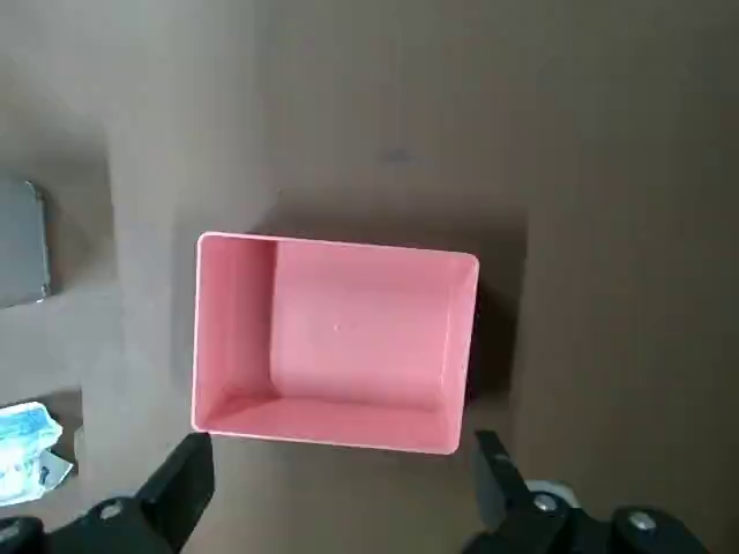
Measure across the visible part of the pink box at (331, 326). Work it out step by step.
Actual span ≈ 25.7 cm
Edges: (322, 442), (339, 242)
Span in the image = √((339 − 322)² + (442 − 242)²) = 201 px
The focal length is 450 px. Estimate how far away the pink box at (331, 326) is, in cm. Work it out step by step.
Depth = focal length × actual span / span in the image = 450 × 25.7 / 201 = 57.5 cm
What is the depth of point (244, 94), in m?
0.588
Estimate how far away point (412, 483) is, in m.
0.639
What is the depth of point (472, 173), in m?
0.592
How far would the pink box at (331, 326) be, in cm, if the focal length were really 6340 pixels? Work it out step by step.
Depth = focal length × actual span / span in the image = 6340 × 25.7 / 201 = 810.6 cm
